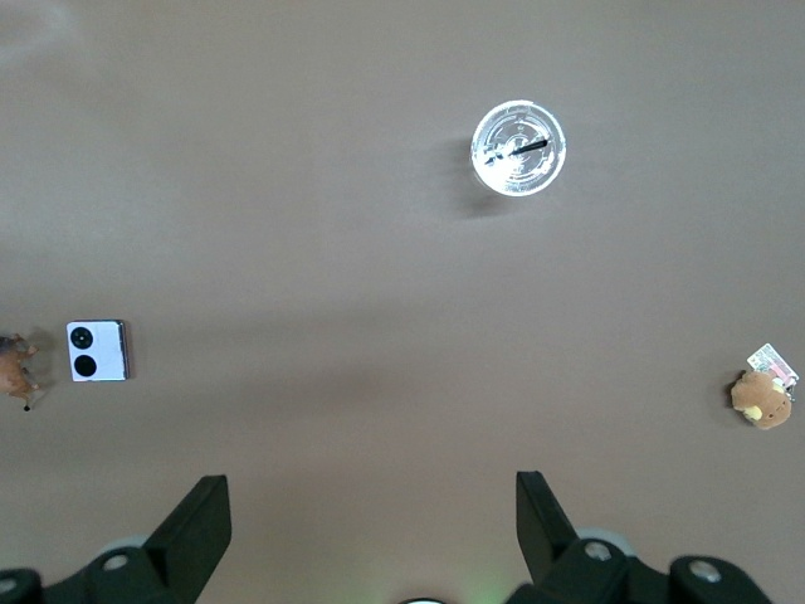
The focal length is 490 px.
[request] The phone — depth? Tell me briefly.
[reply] Close to 67.6 centimeters.
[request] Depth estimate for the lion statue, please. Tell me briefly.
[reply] Estimated at 67.6 centimeters.
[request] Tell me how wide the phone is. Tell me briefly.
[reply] Just about 8.4 centimeters.
